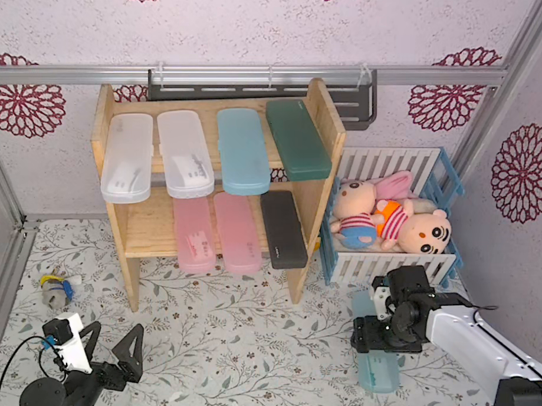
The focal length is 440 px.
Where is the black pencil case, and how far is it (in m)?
(285, 236), 0.896 m
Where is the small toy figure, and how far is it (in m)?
(56, 293), 1.016 m
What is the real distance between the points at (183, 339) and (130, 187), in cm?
45.0
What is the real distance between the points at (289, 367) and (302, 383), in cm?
4.5
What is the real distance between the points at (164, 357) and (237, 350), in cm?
16.3
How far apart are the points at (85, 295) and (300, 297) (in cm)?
52.3
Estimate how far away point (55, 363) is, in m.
0.62
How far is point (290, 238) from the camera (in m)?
0.89
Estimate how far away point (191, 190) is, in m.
0.67
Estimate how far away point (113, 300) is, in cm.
106.6
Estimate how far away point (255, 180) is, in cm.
66.9
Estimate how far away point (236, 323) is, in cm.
102.2
